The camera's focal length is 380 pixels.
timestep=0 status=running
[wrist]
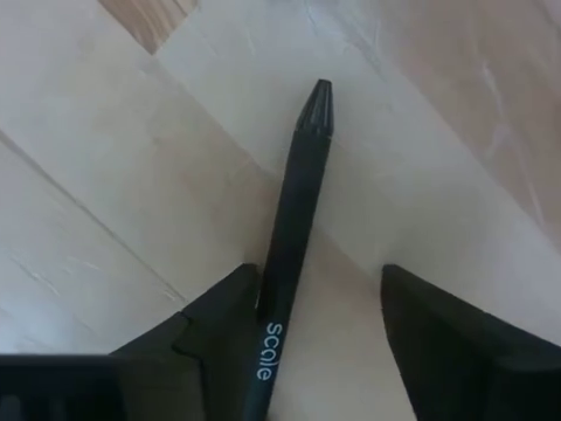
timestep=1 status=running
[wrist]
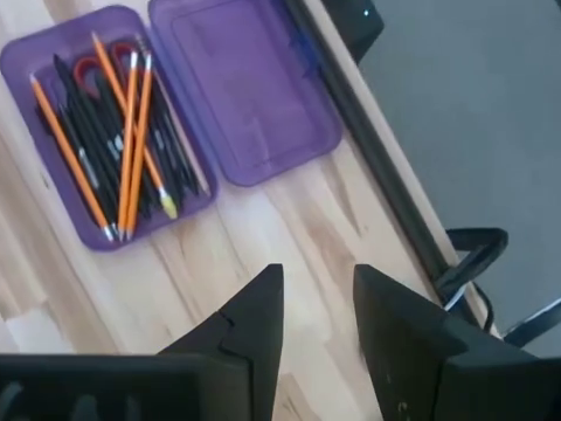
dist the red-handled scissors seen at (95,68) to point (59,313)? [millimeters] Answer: around 247 millimetres
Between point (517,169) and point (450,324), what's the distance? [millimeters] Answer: around 1570 millimetres
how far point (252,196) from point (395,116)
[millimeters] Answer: around 1069 millimetres
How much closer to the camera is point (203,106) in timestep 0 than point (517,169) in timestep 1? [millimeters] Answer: 1297 millimetres
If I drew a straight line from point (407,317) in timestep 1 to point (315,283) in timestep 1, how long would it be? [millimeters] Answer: around 342 millimetres
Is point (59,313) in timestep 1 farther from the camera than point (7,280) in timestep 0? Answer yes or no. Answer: yes
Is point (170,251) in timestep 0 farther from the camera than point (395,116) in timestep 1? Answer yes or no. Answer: no
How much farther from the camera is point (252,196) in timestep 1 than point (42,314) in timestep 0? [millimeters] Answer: 308 millimetres
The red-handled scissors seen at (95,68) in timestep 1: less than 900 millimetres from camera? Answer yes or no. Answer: yes
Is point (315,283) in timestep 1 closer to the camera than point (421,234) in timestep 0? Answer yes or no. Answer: no
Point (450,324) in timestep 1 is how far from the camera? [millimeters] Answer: around 69 millimetres
